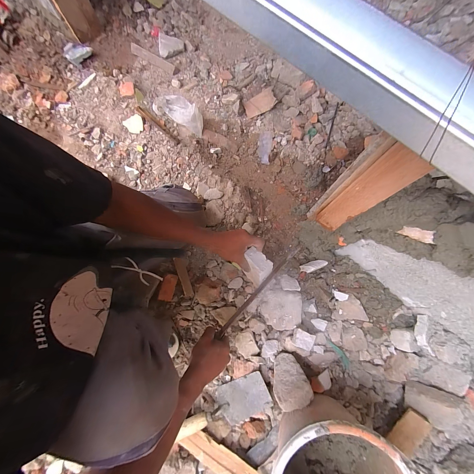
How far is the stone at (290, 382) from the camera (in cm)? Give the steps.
Edges: (277, 355), (303, 408)
Real span ~ 14.4 cm
Apparent span = sqrt((303 - 277)**2 + (408 - 355)**2) = 59 px
Focal length ~ 220 px
Distance from the camera = focal length * real span / apparent span = 220 * 14.4 / 59 = 53.7 cm
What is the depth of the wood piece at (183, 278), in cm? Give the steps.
Edges: (179, 258), (188, 298)
Real span ~ 12.2 cm
Apparent span = sqrt((188 - 179)**2 + (298 - 258)**2) = 41 px
Distance from the camera = focal length * real span / apparent span = 220 * 12.2 / 41 = 65.5 cm
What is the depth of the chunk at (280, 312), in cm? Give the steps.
Edges: (258, 309), (302, 309)
Real span ~ 11.9 cm
Apparent span = 302 - 258 = 44 px
Distance from the camera = focal length * real span / apparent span = 220 * 11.9 / 44 = 59.5 cm
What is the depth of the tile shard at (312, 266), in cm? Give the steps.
Edges: (300, 271), (326, 261)
Real span ~ 8.0 cm
Apparent span = sqrt((326 - 300)**2 + (271 - 261)**2) = 28 px
Distance from the camera = focal length * real span / apparent span = 220 * 8.0 / 28 = 62.9 cm
